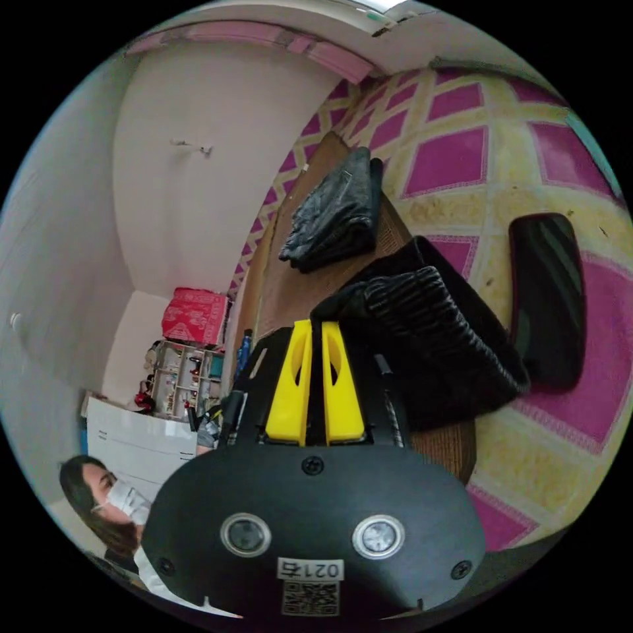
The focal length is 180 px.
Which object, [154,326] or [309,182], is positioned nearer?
[309,182]

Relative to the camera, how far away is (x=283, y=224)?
1.439 metres

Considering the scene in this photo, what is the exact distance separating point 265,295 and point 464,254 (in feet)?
3.864

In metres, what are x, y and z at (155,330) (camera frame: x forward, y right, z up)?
(2.942, -3.173, -0.195)

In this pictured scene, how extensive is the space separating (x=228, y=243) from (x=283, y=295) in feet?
7.198

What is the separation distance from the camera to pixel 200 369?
10.179ft

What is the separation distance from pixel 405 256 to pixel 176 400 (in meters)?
3.908

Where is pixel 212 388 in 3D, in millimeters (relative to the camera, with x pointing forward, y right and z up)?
(3119, -1932, -1291)

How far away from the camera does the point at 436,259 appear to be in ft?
0.815

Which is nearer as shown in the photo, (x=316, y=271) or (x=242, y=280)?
(x=316, y=271)

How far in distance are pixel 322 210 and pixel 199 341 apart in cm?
333.2

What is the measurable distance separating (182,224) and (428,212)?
298.8 centimetres

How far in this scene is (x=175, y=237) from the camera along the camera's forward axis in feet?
7.312

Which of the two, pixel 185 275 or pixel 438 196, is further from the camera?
pixel 185 275

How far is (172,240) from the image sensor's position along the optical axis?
2.250 meters

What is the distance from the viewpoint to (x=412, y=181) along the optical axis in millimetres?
338

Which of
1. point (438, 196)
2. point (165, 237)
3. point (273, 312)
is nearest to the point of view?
point (438, 196)

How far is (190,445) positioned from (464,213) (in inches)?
137.76

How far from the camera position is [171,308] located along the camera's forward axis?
9.812 feet

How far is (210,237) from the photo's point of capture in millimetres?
2336

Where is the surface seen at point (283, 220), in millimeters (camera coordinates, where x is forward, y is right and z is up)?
(1507, -272, 885)

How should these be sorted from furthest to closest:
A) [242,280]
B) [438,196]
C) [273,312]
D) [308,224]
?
[242,280]
[273,312]
[308,224]
[438,196]

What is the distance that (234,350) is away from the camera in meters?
2.032
